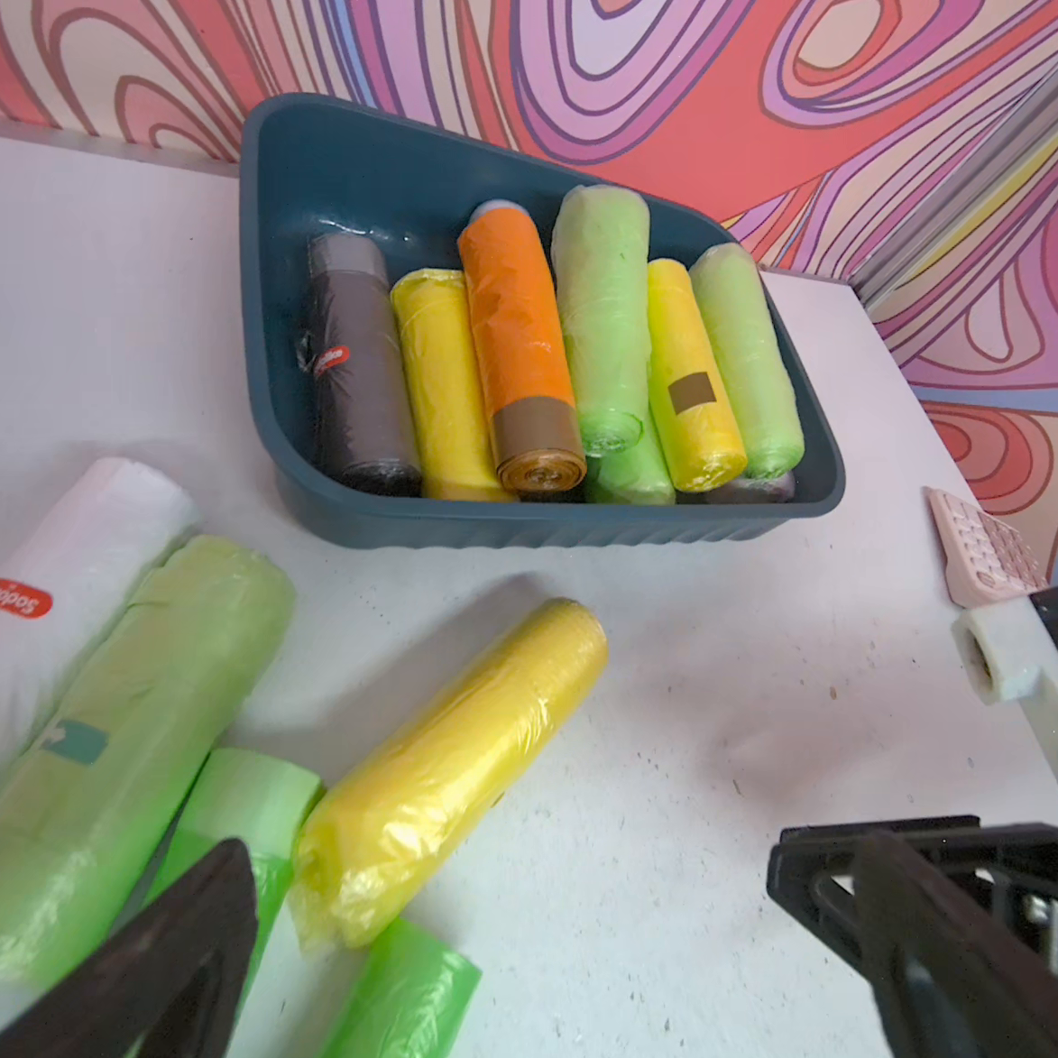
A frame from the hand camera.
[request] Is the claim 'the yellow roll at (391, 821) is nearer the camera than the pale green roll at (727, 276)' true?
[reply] yes
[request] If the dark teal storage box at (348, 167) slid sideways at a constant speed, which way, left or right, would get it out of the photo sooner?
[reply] left
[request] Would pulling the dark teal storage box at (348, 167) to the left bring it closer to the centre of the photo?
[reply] no
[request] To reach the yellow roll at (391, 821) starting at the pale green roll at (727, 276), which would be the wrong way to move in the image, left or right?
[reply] right
